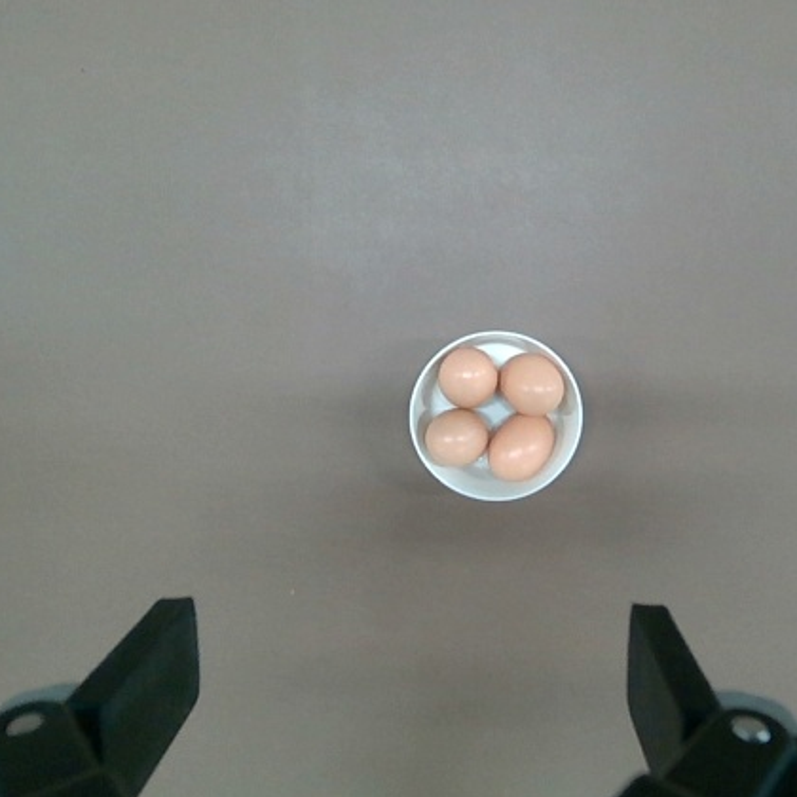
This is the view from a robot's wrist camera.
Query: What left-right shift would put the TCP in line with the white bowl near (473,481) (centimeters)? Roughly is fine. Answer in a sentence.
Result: The lateral move that lines the hand up with the white bowl near (473,481) is 2 cm right.
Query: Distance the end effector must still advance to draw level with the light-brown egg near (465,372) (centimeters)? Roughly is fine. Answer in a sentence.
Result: Measured along the approach axis, the fingertips are short of the light-brown egg near (465,372) by 34 cm.
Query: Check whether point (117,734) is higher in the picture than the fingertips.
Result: No.
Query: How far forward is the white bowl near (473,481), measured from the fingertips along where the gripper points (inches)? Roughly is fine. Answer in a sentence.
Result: Looking down the gripper's axis, the fingertips are behind the white bowl near (473,481) by 14 in.
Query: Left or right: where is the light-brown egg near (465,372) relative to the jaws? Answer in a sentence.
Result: Relative to the gripper, the light-brown egg near (465,372) is on the right.
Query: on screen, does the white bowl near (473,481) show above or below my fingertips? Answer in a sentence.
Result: In the picture, the white bowl near (473,481) is above the fingertips.
